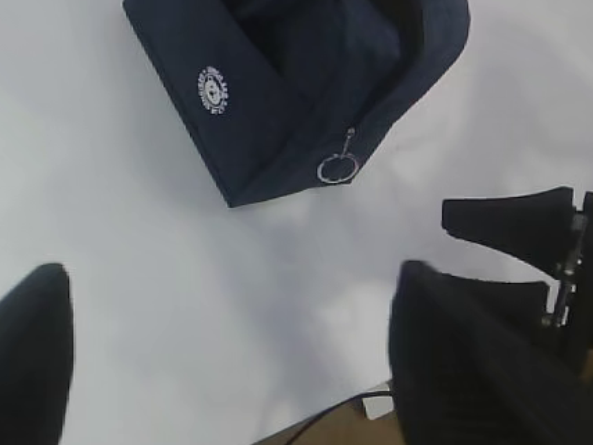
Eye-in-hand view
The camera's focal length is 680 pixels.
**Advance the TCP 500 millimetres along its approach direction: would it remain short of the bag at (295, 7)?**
No.

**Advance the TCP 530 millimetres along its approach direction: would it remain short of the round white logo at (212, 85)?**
No.

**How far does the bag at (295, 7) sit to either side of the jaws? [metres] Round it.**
Right 0.04 metres.

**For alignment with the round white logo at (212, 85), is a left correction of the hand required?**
Yes.

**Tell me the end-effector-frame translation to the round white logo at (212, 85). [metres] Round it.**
Left 0.01 metres, down 0.07 metres, forward 0.36 metres.

